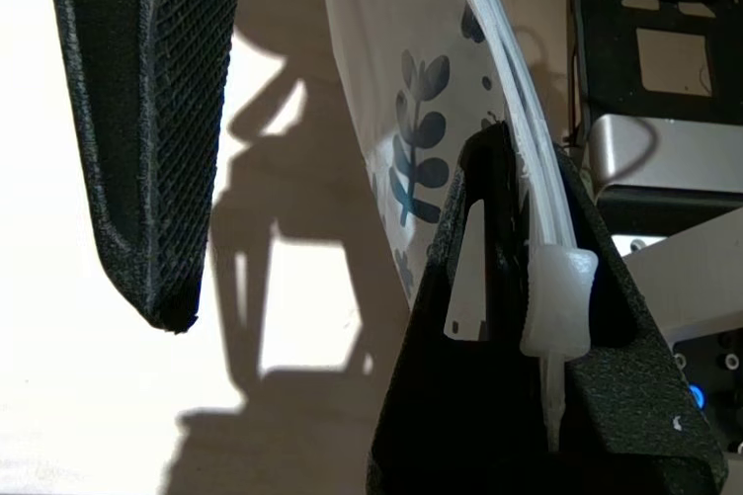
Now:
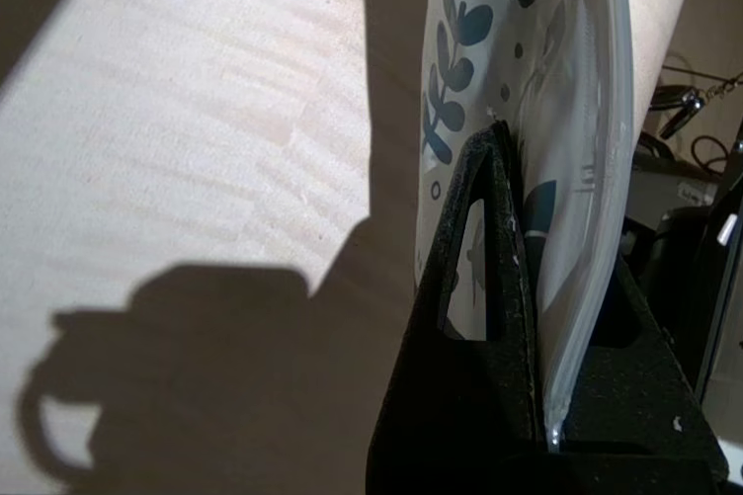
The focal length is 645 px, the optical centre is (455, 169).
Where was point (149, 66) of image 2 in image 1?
out of view
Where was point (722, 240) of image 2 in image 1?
hidden
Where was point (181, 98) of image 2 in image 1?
out of view
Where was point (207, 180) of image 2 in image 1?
out of view
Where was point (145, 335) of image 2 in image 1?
out of view
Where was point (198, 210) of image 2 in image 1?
out of view
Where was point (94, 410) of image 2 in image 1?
out of view
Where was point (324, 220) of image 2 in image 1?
out of view
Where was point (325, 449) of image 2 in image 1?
out of view
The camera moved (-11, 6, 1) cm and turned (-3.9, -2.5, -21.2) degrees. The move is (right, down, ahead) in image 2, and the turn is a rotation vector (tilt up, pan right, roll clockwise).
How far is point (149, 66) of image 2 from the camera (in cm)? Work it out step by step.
Match in image 1: out of view, so can't triangulate
Depth ≈ 19.9 cm
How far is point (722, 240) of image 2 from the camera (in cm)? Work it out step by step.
Match in image 1: hidden, so can't triangulate
Depth ≈ 40.6 cm
